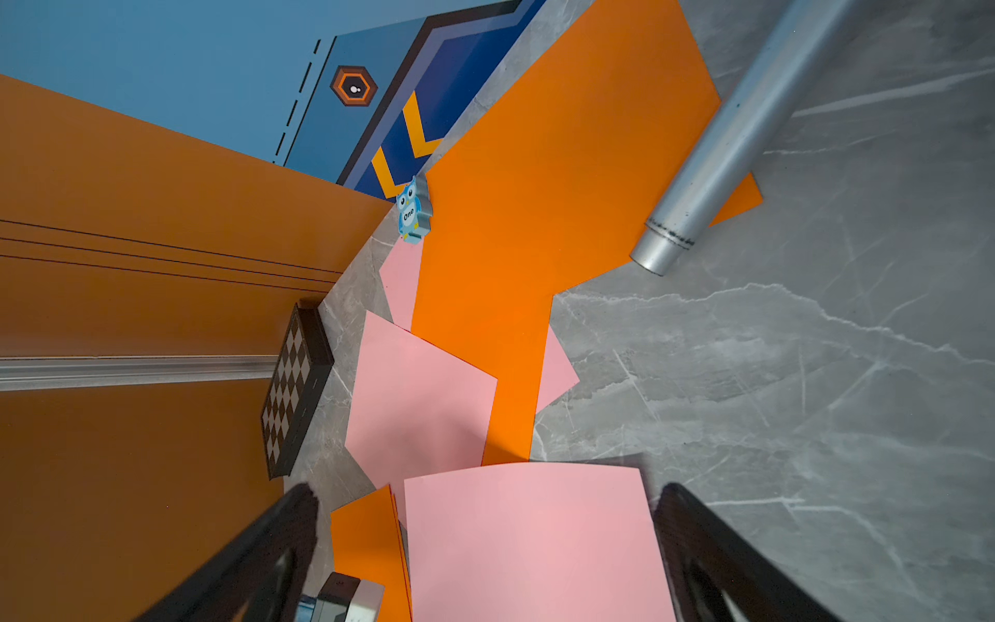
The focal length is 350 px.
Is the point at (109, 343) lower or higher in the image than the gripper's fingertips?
higher
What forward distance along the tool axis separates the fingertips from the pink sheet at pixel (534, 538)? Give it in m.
0.115
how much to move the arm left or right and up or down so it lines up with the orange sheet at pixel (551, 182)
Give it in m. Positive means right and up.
[+0.055, +0.039]
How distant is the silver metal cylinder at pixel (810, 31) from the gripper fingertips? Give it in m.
0.243
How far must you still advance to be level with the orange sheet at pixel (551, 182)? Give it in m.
0.262
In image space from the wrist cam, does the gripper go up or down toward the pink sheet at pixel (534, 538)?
down
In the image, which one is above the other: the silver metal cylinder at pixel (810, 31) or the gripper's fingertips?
the silver metal cylinder at pixel (810, 31)
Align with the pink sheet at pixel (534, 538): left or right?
right
